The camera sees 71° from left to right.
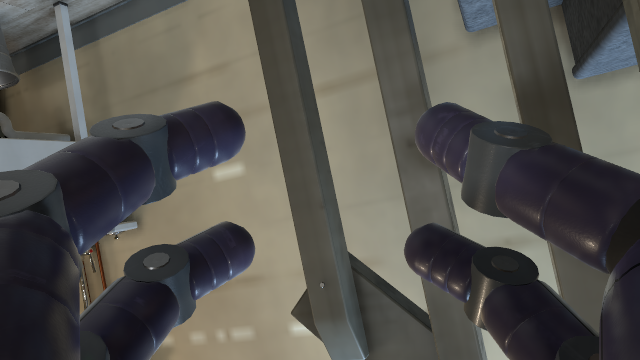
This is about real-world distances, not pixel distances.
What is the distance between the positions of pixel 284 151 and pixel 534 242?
99.9cm

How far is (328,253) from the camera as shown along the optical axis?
461 mm

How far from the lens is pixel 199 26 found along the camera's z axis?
1.609 metres

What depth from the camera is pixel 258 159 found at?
60.67 inches

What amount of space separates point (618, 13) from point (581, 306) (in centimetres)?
53.9

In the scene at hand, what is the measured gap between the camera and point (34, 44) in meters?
1.908

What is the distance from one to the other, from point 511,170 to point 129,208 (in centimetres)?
9.0

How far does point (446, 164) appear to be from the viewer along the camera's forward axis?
12.7 cm

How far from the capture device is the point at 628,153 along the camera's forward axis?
1142 millimetres

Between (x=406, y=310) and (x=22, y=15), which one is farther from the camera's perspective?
(x=22, y=15)

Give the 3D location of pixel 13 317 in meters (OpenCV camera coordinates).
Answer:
(-0.038, 0.017, 0.056)

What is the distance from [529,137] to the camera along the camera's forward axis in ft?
0.365

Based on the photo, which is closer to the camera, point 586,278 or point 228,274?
point 228,274

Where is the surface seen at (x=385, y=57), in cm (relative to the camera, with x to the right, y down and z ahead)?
(6.2, -11.7, 43.1)

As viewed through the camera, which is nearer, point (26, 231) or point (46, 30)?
point (26, 231)

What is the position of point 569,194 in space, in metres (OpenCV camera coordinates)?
(0.051, 0.003, 0.093)

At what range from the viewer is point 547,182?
0.097 m

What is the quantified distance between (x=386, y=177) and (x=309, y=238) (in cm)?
93.6

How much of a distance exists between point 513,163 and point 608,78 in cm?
128.0

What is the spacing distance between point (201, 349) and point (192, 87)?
3.141ft

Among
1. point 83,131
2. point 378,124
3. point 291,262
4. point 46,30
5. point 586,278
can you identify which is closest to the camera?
point 586,278

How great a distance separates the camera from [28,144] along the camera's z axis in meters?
1.420

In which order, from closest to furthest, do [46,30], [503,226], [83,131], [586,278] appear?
1. [586,278]
2. [503,226]
3. [83,131]
4. [46,30]
